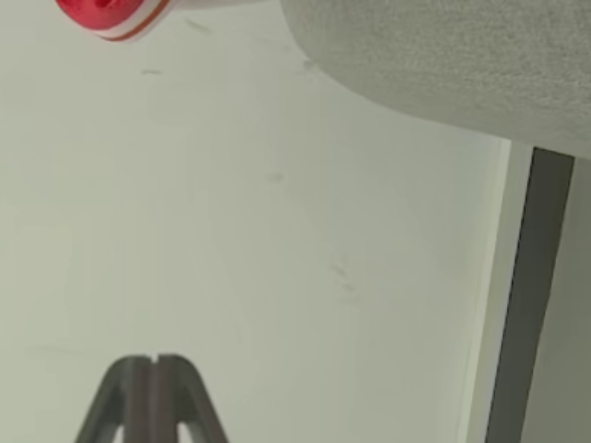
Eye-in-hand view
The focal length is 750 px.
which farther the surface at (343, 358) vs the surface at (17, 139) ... surface at (343, 358)
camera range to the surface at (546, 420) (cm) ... 75
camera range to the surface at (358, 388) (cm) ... 73
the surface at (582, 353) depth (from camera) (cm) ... 71
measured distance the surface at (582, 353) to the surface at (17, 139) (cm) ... 53
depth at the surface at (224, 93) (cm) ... 62
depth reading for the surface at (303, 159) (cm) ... 65
